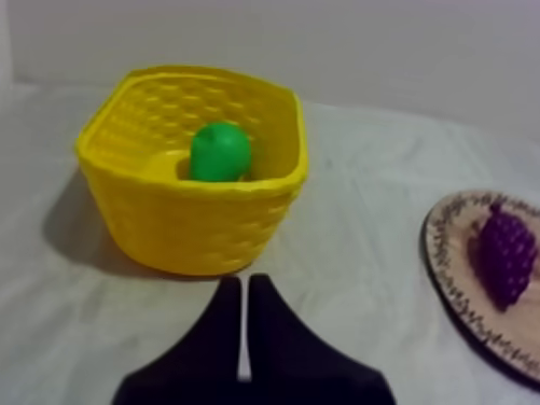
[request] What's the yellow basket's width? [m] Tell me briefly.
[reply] I'd put it at 0.173 m.
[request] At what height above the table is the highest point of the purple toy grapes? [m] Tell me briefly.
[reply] It reaches 0.050 m.
